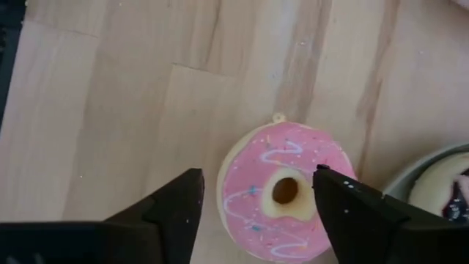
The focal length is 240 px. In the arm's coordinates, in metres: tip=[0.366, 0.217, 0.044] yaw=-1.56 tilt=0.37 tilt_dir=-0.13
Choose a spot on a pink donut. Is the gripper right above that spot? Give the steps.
Pink donut: pixel (286, 193)
Where the gripper would land: (255, 169)
Error right in the picture: about 0.019 m
Error up in the picture: about -0.015 m
Picture right, in the arm's axes = (cos(yaw), sin(yaw)) = (cos(-1.56), sin(-1.56)) = (0.011, -1.000)
Picture up, in the arm's axes = (-sin(yaw), cos(yaw)) = (1.000, 0.011)
Move = error right * picture right + error up * picture up = 0.019 * (0.011, -1.000) + (-0.015) * (1.000, 0.011) = (-0.015, -0.019) m
New position = tip + move = (0.366, 0.217) + (-0.015, -0.019) = (0.351, 0.198) m
Distance to move = sqrt((-0.015)^2 + (-0.019)^2) = 0.024 m
Lined up (within 0.02 m)? 0.024 >= 0.02, so no
